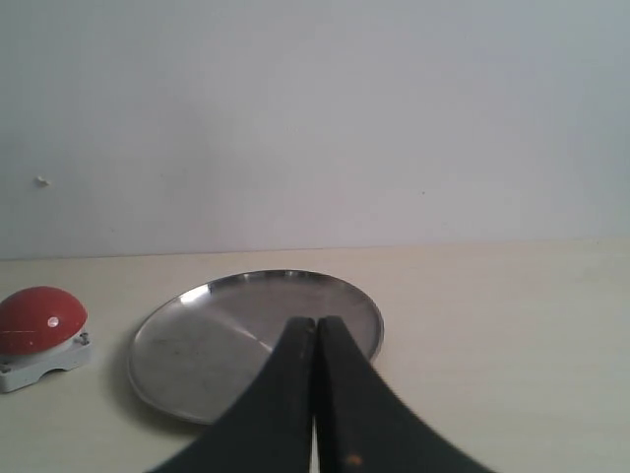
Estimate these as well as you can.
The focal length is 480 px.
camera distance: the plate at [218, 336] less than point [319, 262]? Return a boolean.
true
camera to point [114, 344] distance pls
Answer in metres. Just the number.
0.515
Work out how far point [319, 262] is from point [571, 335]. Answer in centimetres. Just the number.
30.9
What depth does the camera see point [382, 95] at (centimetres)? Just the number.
61.0
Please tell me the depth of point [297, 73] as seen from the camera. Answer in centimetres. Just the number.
60.2
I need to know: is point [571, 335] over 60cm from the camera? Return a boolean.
false
